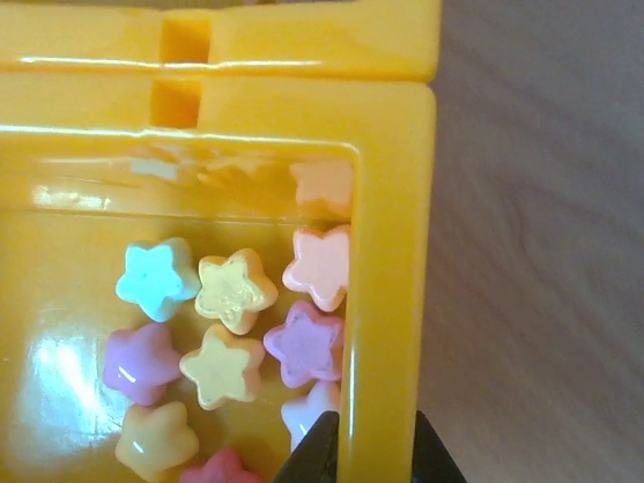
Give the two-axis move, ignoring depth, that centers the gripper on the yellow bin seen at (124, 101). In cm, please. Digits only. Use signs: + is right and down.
(-3.8, -6.6)
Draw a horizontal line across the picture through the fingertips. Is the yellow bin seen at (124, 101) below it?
no
